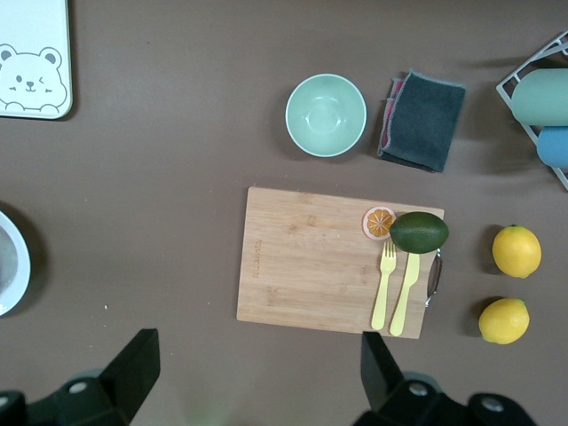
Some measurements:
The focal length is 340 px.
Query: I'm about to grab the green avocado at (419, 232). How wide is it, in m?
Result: 0.085
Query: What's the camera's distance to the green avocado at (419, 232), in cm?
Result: 51.7
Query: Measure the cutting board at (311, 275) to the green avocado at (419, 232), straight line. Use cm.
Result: 19.2
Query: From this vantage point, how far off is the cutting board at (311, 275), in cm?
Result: 59.3
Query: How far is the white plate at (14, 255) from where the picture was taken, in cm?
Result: 59.4
